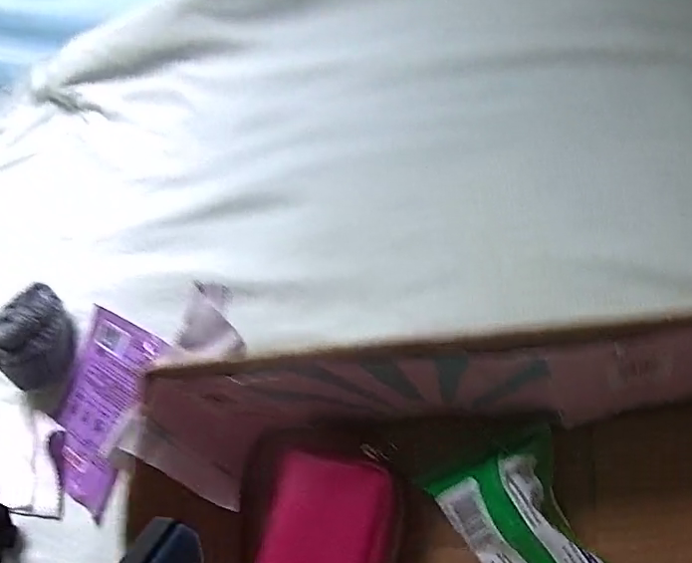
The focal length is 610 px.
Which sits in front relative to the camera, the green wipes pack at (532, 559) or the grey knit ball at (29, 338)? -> the green wipes pack
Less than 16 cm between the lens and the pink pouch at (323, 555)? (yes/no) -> no
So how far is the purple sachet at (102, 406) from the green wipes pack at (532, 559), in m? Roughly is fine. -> 0.36 m
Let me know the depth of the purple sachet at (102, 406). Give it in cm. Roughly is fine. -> 47 cm
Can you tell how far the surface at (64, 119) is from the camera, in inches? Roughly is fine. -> 28 in
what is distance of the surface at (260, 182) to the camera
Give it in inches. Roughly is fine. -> 19 in
